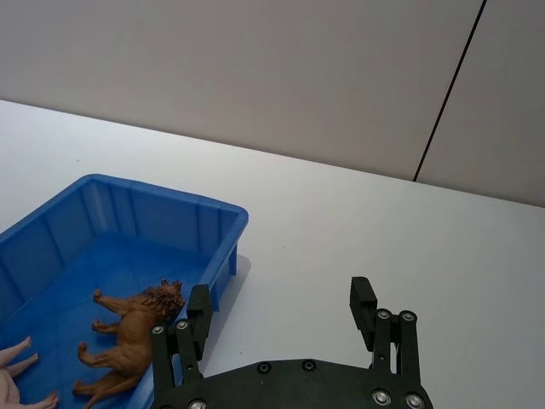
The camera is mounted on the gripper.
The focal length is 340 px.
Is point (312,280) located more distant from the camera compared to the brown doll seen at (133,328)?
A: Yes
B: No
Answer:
A: Yes
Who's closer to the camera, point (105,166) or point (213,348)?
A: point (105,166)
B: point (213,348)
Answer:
B: point (213,348)
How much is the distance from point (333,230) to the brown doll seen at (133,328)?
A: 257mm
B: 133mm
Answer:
A: 257mm
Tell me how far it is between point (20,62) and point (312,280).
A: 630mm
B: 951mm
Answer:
A: 630mm
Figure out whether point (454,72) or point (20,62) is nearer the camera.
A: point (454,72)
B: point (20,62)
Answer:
A: point (454,72)
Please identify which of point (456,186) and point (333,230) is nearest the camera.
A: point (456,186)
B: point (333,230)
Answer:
B: point (333,230)
